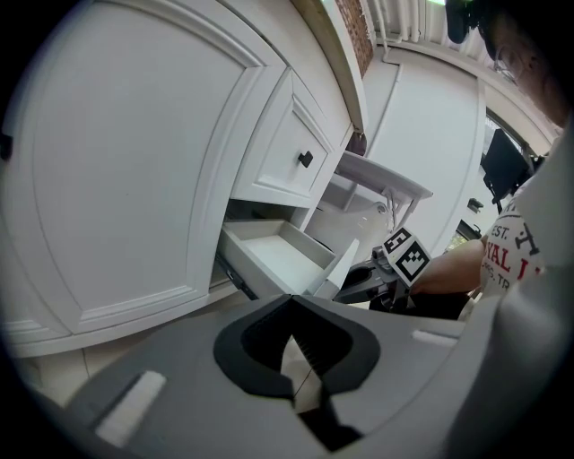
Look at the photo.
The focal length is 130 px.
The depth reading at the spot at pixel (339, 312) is 2.8 inches.
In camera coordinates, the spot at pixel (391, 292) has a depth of 8.2 inches.
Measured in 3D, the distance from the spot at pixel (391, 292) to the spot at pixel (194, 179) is 14.5 inches.
